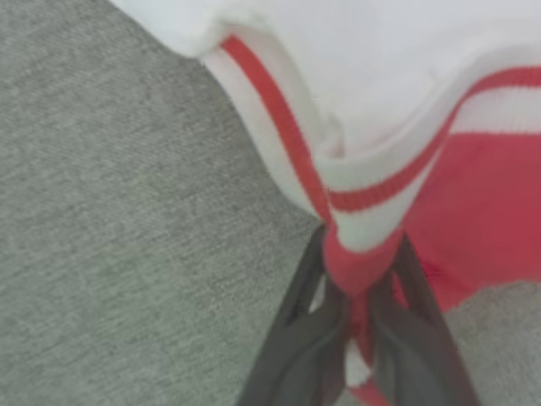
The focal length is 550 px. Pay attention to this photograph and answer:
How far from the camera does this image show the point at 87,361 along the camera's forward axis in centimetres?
13.8

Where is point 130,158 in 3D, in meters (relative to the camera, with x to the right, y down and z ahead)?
(-0.031, -0.010, 0.136)

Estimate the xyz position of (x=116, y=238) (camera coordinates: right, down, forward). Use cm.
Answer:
(-3.4, 0.8, 13.6)

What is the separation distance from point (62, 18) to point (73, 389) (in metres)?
0.085

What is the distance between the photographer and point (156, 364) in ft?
0.448

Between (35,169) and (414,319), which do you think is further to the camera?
(35,169)

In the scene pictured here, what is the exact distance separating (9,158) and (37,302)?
0.033 metres

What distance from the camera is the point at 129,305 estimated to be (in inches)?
5.37

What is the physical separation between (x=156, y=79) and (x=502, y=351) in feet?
0.352

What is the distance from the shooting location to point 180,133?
0.442 feet

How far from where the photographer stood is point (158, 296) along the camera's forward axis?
0.446 ft

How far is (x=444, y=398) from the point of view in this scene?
63mm

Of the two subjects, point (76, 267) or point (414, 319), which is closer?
point (414, 319)

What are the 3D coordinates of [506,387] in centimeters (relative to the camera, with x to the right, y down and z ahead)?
(6.0, 4.8, 13.4)

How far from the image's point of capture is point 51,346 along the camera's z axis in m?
0.138

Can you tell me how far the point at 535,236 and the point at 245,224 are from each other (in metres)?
0.068

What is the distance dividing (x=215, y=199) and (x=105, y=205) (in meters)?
0.025

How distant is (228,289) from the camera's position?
0.135m

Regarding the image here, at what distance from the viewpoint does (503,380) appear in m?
0.133

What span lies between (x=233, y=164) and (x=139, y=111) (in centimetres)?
2.5
